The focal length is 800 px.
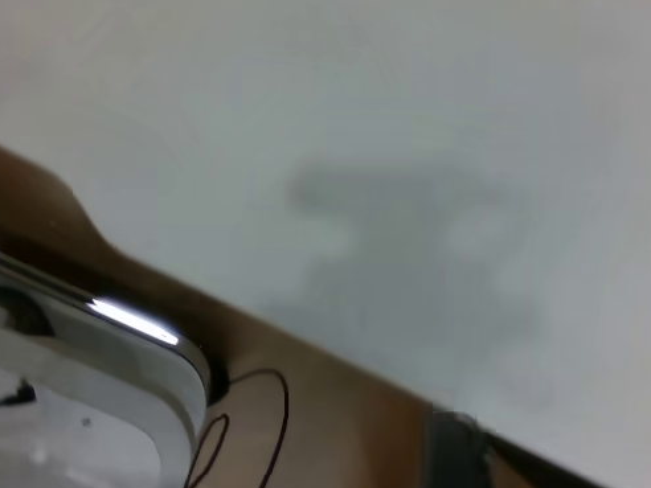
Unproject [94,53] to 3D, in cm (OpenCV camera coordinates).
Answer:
(-12.9, -10.7, 45.2)

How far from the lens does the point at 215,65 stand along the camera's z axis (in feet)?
1.496

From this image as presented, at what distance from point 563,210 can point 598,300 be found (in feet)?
0.193

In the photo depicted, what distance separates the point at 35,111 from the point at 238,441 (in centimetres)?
88.5

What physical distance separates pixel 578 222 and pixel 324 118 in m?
0.162

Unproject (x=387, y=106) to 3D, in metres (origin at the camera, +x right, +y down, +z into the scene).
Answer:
(0.035, -0.079, 0.463)

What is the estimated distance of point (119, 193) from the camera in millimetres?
461

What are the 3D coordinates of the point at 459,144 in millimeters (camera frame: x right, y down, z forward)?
(78, -58, 468)

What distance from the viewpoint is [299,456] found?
1.257 metres

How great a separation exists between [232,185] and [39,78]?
0.400 feet

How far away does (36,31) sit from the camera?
449 millimetres

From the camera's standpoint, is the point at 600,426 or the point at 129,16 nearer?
the point at 129,16

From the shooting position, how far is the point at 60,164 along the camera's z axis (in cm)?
45.8

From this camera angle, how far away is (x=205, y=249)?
0.468 metres

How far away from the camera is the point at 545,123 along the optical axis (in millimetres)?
469

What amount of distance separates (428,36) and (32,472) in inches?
25.30

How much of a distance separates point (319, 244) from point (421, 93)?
10.5cm

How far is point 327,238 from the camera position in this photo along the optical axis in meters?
0.471

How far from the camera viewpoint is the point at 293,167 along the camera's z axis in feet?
1.526
